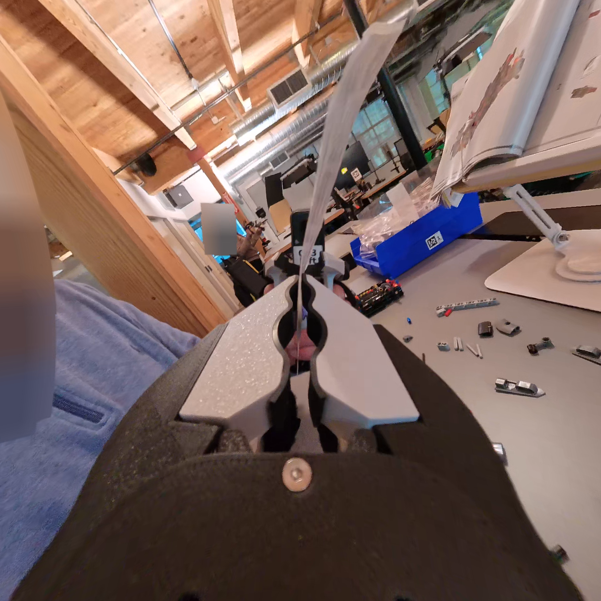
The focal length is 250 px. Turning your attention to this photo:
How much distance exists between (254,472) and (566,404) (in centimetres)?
31.2

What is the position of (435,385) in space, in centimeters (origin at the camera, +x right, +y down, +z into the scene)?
(3.9, 2.4, 7.3)

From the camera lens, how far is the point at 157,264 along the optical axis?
0.729m

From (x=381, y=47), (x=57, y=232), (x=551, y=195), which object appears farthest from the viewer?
(x=57, y=232)

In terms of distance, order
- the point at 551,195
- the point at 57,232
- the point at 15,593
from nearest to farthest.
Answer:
the point at 15,593 → the point at 551,195 → the point at 57,232

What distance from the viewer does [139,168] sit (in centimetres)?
453.9

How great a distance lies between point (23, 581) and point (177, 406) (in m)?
0.033

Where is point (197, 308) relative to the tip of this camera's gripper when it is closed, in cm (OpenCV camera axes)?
(-32.1, 3.9, 63.0)

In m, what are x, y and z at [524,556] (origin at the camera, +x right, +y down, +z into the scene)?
(0.038, 0.043, 0.043)

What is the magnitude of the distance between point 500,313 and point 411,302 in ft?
0.544

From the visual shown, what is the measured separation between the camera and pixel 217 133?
4.782 meters

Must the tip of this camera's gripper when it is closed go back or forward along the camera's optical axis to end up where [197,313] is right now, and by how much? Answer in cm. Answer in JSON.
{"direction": "forward", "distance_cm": 62.9}

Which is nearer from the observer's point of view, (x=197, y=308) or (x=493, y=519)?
(x=493, y=519)

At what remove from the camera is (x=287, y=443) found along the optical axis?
1.232ft

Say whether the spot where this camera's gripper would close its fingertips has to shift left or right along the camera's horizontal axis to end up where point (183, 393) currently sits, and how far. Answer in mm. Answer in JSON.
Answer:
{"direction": "left", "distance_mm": 33}

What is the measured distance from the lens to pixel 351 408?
0.216ft

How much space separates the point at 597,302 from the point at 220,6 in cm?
383.1

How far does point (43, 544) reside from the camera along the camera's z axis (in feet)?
0.652

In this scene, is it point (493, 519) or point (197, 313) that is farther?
point (197, 313)

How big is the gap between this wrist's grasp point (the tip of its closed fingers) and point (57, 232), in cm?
85.8

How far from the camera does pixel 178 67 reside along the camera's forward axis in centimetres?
339.4

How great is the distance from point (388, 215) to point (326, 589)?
2.547 feet

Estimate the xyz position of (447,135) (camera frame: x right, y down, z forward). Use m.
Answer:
(0.275, -0.308, 0.471)

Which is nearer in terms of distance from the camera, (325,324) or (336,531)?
(336,531)

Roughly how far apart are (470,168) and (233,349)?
41.6cm

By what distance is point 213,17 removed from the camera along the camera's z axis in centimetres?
295.7

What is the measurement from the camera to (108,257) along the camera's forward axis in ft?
2.324
